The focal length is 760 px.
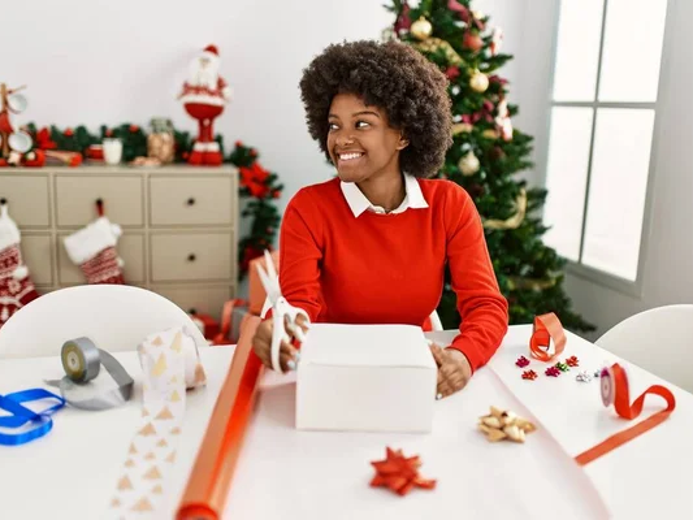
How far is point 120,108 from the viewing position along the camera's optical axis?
3.35m

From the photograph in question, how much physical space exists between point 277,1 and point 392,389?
108 inches

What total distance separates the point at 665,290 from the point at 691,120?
0.60 metres

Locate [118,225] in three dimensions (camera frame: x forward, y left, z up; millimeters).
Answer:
(3099, 927, 141)

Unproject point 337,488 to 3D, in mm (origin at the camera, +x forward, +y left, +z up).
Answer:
(899, 11, -271)

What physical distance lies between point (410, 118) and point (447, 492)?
2.67ft

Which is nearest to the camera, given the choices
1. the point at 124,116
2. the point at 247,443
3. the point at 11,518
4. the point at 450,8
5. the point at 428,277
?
the point at 11,518

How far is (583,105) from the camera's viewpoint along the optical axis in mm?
3196

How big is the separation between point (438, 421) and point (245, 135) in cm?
260

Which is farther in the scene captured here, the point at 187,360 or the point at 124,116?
the point at 124,116

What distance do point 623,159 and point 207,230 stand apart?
1705mm

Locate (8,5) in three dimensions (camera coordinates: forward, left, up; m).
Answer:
(3.19, 1.42, 1.07)

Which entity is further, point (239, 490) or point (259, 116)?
point (259, 116)

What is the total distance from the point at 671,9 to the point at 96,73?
2.32m

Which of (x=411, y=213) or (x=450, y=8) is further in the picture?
(x=450, y=8)

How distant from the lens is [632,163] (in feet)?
9.46

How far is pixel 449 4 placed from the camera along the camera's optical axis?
2628 millimetres

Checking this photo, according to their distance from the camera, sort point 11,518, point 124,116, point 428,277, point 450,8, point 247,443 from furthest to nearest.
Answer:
point 124,116
point 450,8
point 428,277
point 247,443
point 11,518

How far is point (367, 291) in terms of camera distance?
151cm

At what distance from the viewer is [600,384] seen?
1201 millimetres

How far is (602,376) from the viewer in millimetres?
1151

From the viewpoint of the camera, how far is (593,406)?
3.79ft

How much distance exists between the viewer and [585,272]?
10.5 feet
